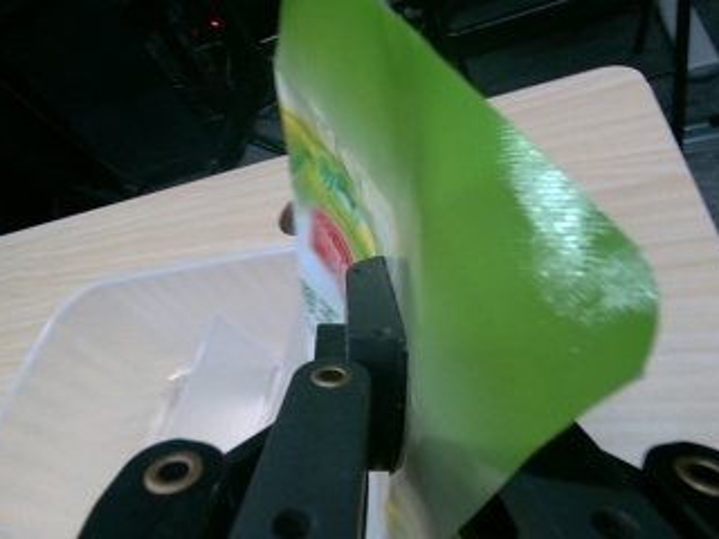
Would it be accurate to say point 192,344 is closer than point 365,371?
No

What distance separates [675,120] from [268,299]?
3.390 feet

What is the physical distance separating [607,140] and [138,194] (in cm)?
170.9

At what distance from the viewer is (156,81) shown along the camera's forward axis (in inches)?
57.25

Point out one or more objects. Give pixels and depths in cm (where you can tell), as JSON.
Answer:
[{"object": "pouch", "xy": [508, 281]}, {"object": "tub", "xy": [82, 382], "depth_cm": 28.2}]

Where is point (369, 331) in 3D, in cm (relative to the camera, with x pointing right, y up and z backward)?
(0.2, -1.0, -8.2)

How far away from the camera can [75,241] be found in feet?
1.70

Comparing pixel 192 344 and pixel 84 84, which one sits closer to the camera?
pixel 192 344

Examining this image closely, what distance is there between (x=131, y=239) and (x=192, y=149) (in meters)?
1.29

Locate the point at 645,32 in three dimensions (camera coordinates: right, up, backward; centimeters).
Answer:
(71.6, 59.4, -123.7)

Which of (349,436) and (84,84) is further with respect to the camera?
(84,84)

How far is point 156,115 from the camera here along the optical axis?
5.036 feet

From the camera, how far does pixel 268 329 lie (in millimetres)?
286

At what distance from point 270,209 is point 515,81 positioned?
1.19 metres

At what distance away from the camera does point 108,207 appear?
535 mm

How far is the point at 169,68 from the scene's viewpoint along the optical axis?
4.847 feet

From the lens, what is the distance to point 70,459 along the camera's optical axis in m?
0.26

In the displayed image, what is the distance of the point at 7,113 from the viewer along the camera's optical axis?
1304 mm
